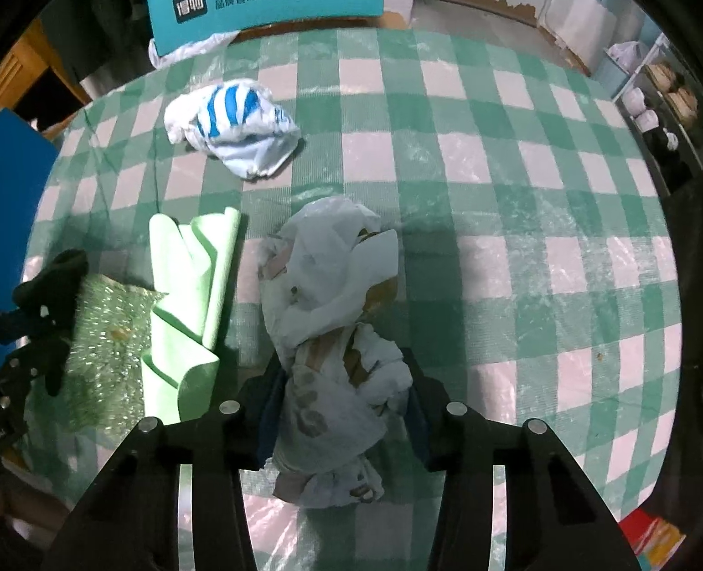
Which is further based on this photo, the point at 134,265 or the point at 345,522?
the point at 134,265

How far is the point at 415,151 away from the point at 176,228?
150 mm

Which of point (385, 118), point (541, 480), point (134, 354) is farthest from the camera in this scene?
point (385, 118)

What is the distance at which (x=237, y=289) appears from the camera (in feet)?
0.46

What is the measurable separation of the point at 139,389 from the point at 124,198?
134mm

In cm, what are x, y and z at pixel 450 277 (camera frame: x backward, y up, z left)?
(-13.9, 0.4, -5.1)

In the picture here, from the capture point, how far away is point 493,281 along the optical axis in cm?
13.7

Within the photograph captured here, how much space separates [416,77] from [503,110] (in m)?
0.07

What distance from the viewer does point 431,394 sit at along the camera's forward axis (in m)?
0.09

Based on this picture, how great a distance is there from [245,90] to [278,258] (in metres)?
0.08

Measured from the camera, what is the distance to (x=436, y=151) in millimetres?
151

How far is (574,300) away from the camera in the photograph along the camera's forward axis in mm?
130

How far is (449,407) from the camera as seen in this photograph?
0.08 m

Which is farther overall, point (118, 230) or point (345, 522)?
point (118, 230)

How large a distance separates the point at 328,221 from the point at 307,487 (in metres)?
0.11

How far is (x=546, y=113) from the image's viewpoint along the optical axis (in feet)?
0.49

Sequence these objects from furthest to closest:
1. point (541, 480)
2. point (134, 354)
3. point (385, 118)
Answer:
point (385, 118) > point (134, 354) > point (541, 480)

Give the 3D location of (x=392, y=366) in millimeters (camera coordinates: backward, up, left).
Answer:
(-96, -29, -15)

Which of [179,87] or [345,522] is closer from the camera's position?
[345,522]

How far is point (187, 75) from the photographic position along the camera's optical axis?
6.03 inches

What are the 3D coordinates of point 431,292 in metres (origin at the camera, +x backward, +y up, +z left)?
(-0.138, -0.004, -0.040)

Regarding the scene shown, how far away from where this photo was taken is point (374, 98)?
155 millimetres

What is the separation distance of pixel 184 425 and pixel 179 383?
0.04 meters
